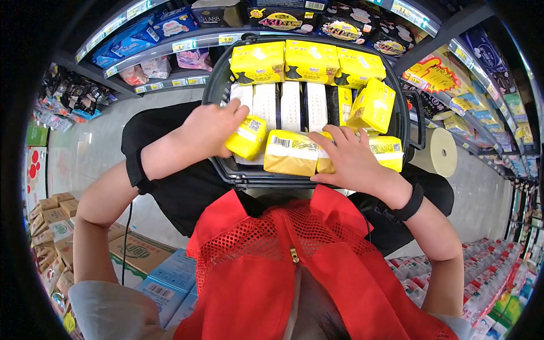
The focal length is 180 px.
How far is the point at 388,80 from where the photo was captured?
1.159 ft

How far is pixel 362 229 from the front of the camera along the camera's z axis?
0.336m

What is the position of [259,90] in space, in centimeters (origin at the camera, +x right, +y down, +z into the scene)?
(-7.4, -24.0, 40.8)

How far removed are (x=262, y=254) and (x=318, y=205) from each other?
0.156m

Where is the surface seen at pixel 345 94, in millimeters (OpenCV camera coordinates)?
(150, -231, 401)

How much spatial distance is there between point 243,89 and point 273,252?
1.337 ft

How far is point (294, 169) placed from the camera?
0.300 meters

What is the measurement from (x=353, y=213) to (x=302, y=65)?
33.8 cm

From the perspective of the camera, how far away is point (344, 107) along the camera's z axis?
0.407 meters

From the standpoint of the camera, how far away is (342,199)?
1.117 ft

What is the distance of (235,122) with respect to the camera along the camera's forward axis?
243 millimetres

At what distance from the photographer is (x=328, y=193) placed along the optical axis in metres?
0.334

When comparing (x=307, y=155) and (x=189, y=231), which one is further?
(x=189, y=231)

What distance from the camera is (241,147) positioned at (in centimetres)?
27.0

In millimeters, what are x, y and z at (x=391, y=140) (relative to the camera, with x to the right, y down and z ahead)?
(207, -85, 300)

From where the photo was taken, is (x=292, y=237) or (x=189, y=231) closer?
(x=292, y=237)

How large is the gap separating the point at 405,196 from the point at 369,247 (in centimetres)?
10.8

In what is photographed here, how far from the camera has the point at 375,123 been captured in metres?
0.325

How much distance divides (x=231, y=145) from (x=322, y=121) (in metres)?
0.240

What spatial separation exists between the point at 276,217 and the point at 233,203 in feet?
0.260
